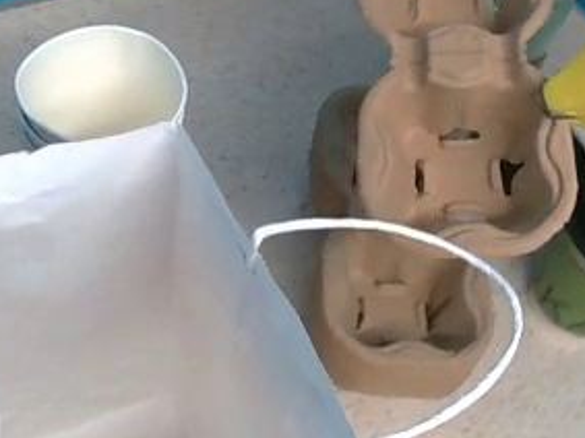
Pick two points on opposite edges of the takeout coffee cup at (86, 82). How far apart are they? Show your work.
Physical size ≈ 8.6 cm
Edges: (18, 95), (181, 66)
Size in pixels = √((181 − 18)² + (95 − 66)²) = 166 px
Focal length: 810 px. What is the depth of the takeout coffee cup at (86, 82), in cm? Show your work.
Distance from the camera = focal length × physical size / size in pixels = 810 × 8.6 / 166 = 42.0 cm
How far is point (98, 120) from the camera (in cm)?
44.5
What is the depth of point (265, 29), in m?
0.74
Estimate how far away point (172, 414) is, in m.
0.49
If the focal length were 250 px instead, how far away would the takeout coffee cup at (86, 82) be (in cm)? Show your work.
Distance from the camera = focal length × physical size / size in pixels = 250 × 8.6 / 166 = 13.0 cm
